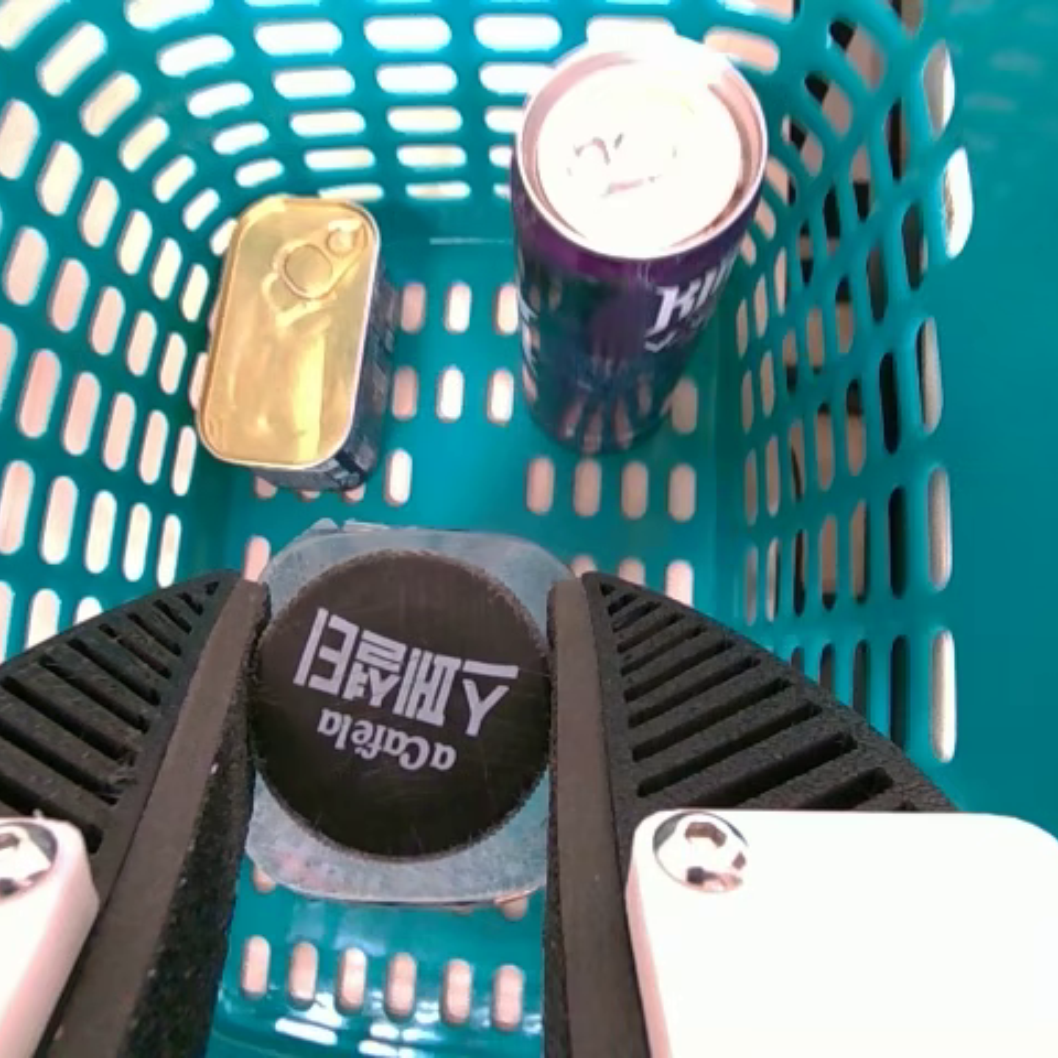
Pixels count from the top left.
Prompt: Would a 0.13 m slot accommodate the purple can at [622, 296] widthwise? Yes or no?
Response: yes

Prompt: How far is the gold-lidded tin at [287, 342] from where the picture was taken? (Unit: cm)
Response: 30.4 cm

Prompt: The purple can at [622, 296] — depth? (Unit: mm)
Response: 199 mm

